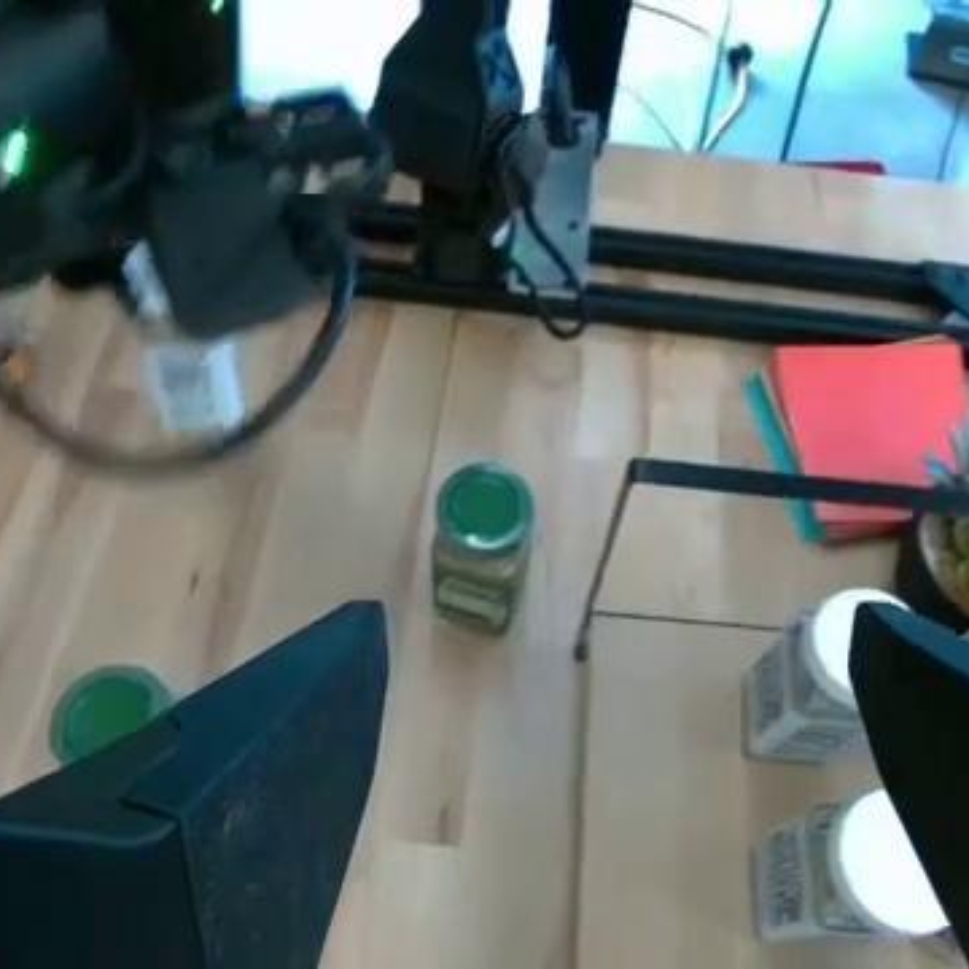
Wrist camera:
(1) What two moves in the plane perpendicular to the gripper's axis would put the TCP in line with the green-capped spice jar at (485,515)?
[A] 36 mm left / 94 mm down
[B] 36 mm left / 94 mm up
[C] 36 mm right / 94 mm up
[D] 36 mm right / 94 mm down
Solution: A
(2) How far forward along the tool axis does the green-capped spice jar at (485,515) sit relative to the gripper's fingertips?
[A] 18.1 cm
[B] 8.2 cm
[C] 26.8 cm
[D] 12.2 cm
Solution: C
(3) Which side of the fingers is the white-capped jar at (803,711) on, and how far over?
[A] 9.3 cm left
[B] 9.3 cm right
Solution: B
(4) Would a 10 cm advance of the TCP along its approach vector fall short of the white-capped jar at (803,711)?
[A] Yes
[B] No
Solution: A
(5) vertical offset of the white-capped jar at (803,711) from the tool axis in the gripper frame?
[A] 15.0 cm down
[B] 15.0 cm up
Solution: A
